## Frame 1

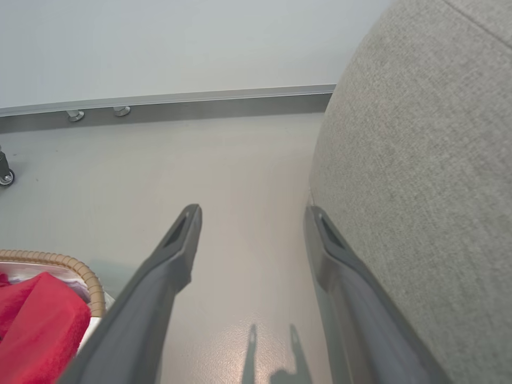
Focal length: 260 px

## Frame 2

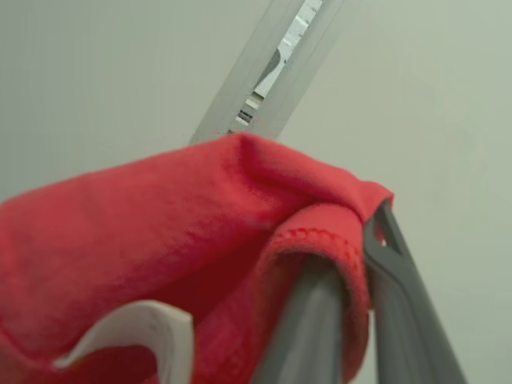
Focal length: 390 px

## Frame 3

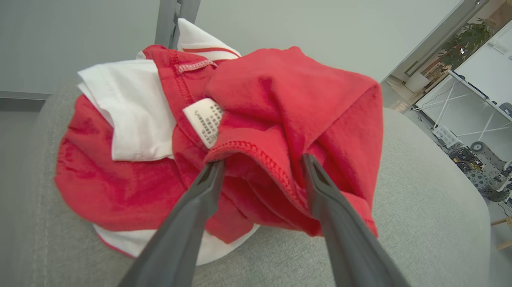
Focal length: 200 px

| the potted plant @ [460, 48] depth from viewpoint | 302.3 cm. |
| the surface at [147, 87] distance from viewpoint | 14.7 cm. |
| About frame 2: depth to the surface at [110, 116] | 43.2 cm. |
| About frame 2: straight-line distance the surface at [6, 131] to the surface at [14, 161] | 3.0 cm. |
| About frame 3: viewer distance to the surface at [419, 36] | 85.0 cm. |
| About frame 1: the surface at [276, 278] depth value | 37.2 cm. |
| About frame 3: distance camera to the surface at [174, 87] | 13.4 cm. |
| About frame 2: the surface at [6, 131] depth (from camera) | 41.5 cm. |
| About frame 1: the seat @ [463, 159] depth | 11.4 cm. |
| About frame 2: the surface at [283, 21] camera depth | 43.9 cm. |
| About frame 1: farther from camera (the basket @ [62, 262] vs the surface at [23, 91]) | The surface at [23, 91]. |
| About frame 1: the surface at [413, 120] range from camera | 13.9 cm. |
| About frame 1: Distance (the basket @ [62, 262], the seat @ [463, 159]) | 31.1 cm. |
